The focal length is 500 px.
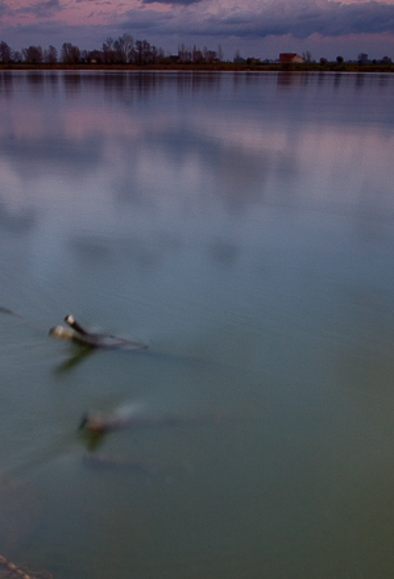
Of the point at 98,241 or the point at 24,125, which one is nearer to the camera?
the point at 98,241

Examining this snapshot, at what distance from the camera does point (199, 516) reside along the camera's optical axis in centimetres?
274

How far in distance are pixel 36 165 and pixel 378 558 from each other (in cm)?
1000

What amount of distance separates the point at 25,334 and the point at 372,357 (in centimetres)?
290

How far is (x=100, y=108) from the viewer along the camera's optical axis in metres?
22.8

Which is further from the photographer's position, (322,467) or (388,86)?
(388,86)

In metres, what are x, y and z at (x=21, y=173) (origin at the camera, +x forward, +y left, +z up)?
(9.82, 3.66, 2.44)

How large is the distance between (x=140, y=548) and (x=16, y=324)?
8.11 ft

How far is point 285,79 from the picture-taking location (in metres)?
64.9

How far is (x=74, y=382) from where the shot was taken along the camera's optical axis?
3680 millimetres

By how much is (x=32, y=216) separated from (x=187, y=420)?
16.1ft

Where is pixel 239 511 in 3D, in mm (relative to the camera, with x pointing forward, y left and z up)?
(2797, -208, -1169)

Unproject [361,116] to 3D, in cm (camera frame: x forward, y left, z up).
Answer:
(2082, -674, 727)

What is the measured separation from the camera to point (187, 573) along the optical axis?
8.06 ft

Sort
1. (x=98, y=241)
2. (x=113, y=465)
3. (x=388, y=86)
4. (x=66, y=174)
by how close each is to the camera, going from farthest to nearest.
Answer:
(x=388, y=86) > (x=66, y=174) > (x=98, y=241) > (x=113, y=465)

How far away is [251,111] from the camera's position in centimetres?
2308

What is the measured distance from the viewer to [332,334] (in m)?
4.54

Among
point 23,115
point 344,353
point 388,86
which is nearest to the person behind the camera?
point 344,353

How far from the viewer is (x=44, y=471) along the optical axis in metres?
2.89

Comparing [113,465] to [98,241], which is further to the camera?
[98,241]

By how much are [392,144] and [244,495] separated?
44.2 feet

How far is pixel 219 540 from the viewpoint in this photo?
2629 mm

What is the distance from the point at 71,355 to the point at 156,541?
176 cm
